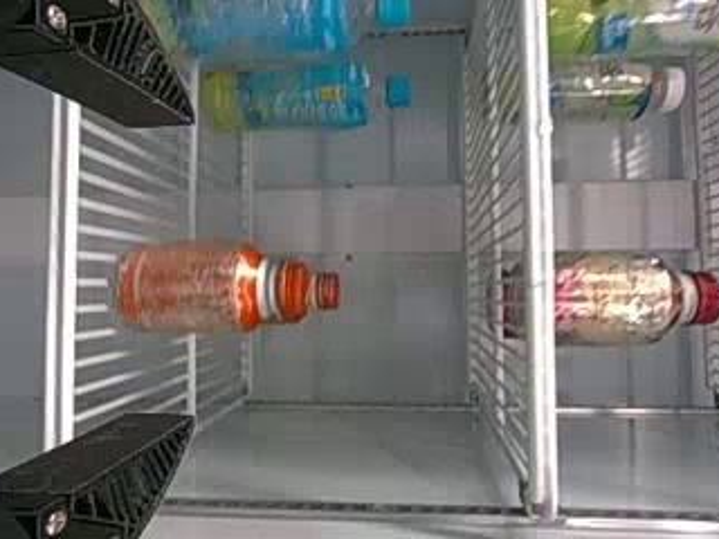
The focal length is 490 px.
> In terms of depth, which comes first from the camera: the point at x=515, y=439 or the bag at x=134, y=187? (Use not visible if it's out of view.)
not visible
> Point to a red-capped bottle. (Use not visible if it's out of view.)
x=619, y=297
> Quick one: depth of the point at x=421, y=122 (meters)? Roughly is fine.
Around 0.64 meters.
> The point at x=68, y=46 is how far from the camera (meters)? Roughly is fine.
Its depth is about 0.12 meters.
